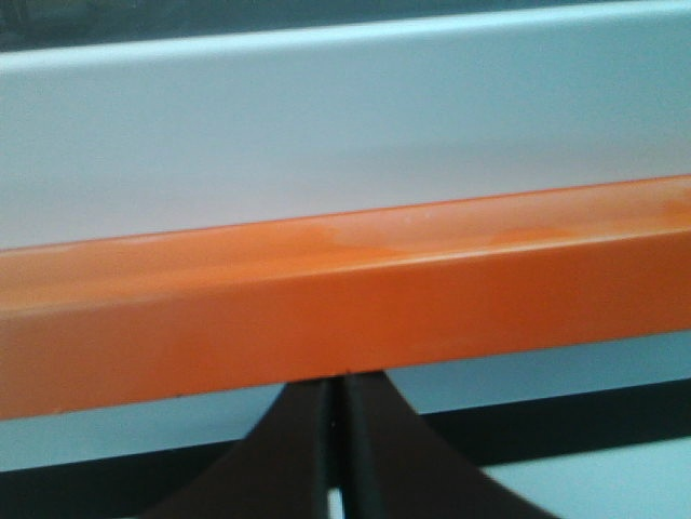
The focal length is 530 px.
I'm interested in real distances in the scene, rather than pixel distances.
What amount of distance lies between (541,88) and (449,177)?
2.7cm

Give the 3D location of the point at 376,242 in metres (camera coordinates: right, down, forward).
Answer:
(0.009, 0.002, 0.106)

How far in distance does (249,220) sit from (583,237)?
7.0 centimetres

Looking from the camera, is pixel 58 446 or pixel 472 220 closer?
pixel 472 220

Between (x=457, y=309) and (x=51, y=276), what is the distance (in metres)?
0.079

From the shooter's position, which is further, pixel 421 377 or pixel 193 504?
pixel 421 377

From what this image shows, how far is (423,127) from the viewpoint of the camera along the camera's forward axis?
116mm

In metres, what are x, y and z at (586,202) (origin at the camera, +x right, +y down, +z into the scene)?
(0.056, -0.007, 0.118)

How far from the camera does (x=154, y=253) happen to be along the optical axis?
4.45 inches

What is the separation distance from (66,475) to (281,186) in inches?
4.45

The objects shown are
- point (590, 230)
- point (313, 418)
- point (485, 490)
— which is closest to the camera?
point (485, 490)

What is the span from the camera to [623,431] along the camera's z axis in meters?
0.177

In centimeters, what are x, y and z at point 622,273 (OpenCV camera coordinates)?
(5.5, 0.7, 10.2)

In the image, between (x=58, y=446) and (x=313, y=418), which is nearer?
(x=313, y=418)

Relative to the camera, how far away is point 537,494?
17.1 centimetres

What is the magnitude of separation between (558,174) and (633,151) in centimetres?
1.8

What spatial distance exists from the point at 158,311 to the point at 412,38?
7.2 centimetres

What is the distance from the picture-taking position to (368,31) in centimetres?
10.6

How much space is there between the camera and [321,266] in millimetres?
100

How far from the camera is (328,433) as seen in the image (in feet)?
0.280

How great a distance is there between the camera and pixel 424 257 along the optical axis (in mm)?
99

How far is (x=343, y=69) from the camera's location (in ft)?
0.354

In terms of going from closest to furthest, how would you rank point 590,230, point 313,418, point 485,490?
point 485,490 < point 313,418 < point 590,230
